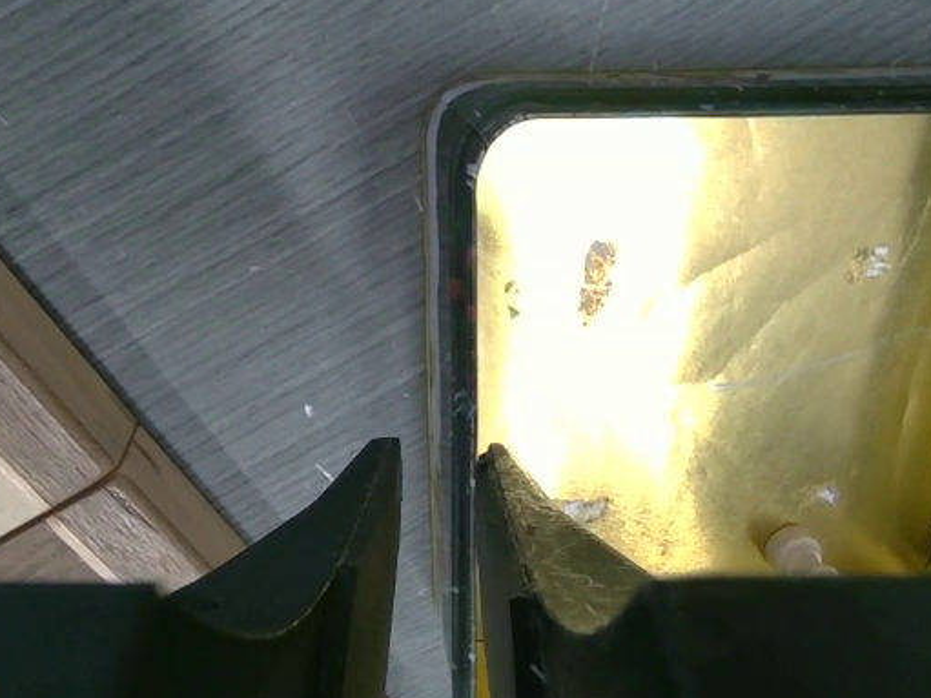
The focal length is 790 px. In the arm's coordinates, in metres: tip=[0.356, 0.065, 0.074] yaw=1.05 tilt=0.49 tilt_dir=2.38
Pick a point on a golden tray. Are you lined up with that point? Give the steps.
Golden tray: at (820, 292)
Spot straight below the gripper: (406, 341)
Gap right in the picture ≈ 0.114 m
Gap up in the picture ≈ 0.010 m
Picture right, in the arm's axes = (cos(yaw), sin(yaw)) = (cos(1.05), sin(1.05)) = (0.498, 0.867)
Picture up, in the arm's axes = (-sin(yaw), cos(yaw)) = (-0.867, 0.498)
Move = gap right × picture right + gap up × picture up = 0.114 × (0.498, 0.867) + 0.010 × (-0.867, 0.498) = (0.048, 0.104) m
New position = tip + move = (0.356, 0.065) + (0.048, 0.104) = (0.404, 0.169) m
Length of the move = √(0.048² + 0.104²) = 0.115 m
Lined up (within 0.02 m)? 0.115 ≥ 0.02, so no
